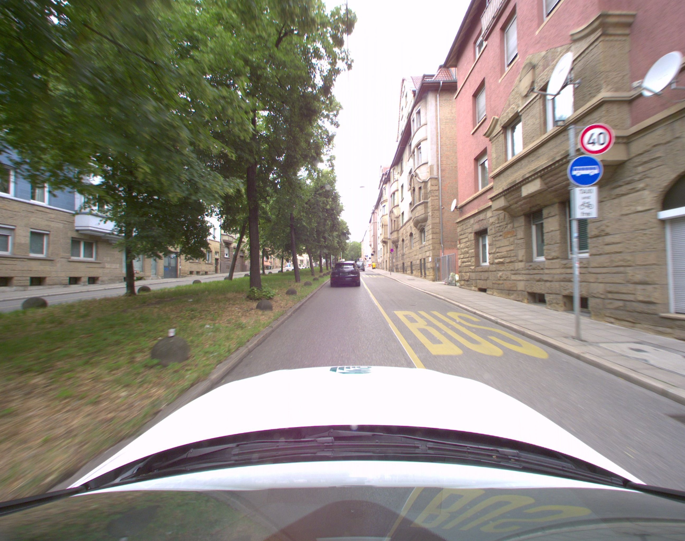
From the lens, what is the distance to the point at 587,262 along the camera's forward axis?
687 cm

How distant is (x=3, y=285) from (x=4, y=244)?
220 centimetres

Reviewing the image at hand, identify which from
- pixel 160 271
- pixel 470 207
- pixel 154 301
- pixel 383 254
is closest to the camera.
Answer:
pixel 154 301

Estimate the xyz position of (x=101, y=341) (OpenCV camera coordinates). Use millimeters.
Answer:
(-4184, 1220, 4361)

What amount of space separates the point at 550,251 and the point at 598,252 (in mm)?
1569

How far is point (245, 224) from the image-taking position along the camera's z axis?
17.1 meters

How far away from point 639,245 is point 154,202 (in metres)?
11.7

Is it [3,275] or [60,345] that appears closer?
[60,345]

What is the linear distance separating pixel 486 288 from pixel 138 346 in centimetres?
1335

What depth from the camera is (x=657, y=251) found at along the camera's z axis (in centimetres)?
533

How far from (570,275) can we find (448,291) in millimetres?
5556

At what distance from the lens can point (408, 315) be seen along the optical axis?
7705 mm

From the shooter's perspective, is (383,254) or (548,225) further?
(383,254)

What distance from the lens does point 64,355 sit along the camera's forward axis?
358cm

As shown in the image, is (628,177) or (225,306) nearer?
(628,177)

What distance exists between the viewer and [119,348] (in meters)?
3.99

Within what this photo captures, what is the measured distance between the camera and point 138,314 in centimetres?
640

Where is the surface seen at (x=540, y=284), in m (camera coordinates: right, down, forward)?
(6.48, 0.52, 8.58)

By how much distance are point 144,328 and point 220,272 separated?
113 ft

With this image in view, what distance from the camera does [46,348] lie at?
3962 millimetres

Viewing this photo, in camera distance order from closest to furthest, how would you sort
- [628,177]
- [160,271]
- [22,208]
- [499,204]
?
[628,177] → [499,204] → [22,208] → [160,271]

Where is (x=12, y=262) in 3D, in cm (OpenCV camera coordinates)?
(-1836, -37, 1403)

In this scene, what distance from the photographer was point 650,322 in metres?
5.49
